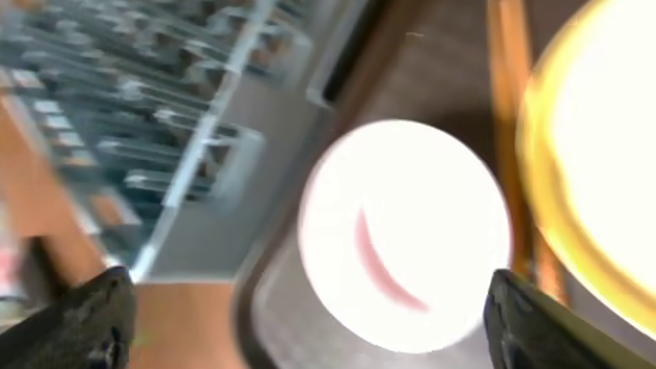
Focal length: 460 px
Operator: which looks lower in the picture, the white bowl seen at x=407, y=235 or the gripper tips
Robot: the gripper tips
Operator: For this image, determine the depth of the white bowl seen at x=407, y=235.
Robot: 285 mm
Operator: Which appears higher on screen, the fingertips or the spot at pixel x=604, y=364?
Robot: the fingertips
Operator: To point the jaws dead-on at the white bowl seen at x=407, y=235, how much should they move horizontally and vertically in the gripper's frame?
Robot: 63 mm right / 100 mm down
